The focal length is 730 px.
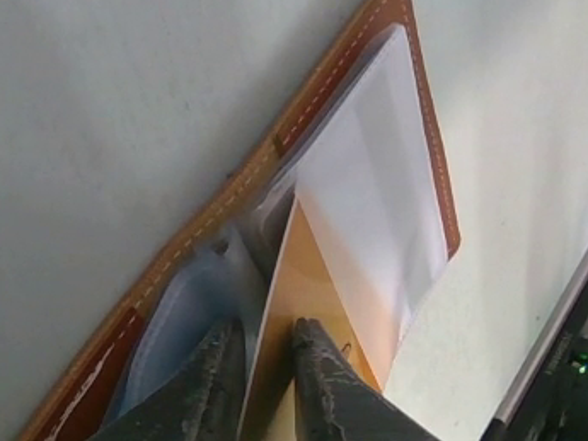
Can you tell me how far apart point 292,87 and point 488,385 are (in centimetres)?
23.2

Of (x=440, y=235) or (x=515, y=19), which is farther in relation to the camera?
(x=515, y=19)

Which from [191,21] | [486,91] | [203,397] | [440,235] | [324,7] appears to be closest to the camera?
[203,397]

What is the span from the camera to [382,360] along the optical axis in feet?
0.67

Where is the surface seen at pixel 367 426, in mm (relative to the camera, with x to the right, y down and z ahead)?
(9, 25, 87)

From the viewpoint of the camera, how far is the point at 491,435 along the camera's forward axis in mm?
362

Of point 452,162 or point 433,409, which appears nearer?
point 452,162

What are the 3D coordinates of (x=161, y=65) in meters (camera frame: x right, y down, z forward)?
(-0.022, -0.026, 0.122)

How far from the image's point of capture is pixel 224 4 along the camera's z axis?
130 mm

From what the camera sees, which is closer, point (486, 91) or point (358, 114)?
point (358, 114)

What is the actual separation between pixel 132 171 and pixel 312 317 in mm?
53

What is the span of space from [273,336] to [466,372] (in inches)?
7.42

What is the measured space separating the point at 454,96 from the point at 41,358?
15.2 centimetres

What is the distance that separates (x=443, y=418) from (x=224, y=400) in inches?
8.43

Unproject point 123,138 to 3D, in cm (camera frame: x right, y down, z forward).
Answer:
(-2.8, -1.3, 11.9)

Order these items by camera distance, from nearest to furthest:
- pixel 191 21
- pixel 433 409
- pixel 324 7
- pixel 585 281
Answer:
1. pixel 191 21
2. pixel 324 7
3. pixel 433 409
4. pixel 585 281

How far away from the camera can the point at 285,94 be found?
0.15 metres

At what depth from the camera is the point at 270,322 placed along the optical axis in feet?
0.45

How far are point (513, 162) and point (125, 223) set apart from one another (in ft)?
0.65

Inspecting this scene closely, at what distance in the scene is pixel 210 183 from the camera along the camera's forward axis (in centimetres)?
13.9

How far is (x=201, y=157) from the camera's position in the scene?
0.14m

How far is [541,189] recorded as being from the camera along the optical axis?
0.33 meters

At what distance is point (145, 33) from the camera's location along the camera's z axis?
0.384ft
